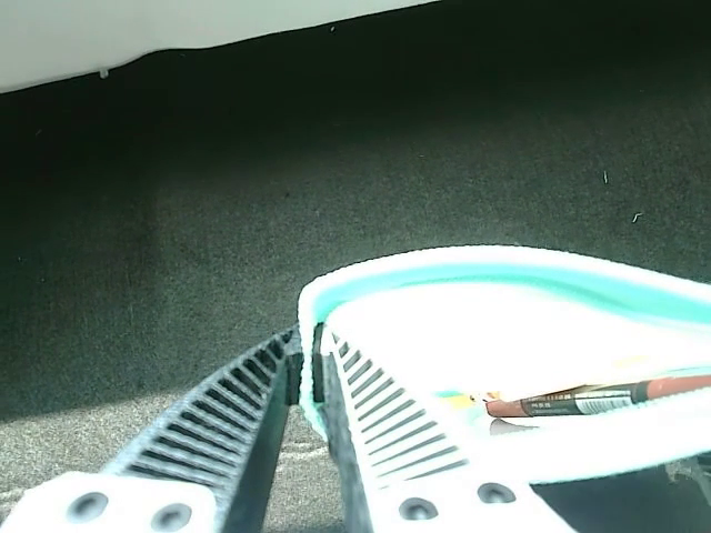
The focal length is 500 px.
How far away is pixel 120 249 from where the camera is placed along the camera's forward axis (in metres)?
0.275

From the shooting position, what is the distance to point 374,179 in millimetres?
263

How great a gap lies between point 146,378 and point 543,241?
8.66 inches

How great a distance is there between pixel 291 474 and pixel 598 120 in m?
0.238

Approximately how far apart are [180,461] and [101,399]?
8.40 inches

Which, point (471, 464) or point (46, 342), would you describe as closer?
point (471, 464)

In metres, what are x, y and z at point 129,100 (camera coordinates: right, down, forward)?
(-0.126, -0.095, 0.278)

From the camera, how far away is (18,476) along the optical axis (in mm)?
275

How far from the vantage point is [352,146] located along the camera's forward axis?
264 millimetres

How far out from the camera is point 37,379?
0.277m

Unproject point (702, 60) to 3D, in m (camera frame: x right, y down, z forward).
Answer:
(0.171, -0.106, 0.248)

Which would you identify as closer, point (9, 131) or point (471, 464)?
point (471, 464)

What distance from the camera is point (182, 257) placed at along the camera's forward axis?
0.891 feet

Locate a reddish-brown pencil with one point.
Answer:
(600,395)

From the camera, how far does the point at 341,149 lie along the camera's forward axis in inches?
10.42

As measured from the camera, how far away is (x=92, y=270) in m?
0.276

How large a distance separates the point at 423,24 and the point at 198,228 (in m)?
0.160
